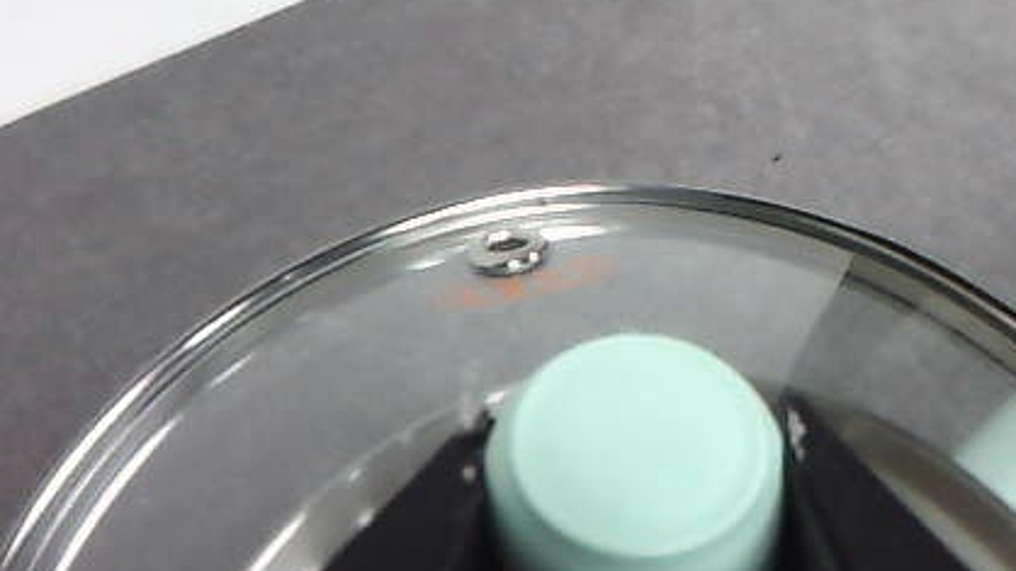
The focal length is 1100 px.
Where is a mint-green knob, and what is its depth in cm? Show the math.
Location: (633, 462)
Edges: (489, 489), (779, 489)
Apparent span = 779 − 489 = 290 px
Real span ≈ 2.7 cm
Depth = focal length × real span ÷ apparent span = 1100 × 2.7 ÷ 290 = 10.2 cm
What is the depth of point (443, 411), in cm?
16.5
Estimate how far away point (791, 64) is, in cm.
59.3
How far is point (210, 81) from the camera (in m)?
0.57
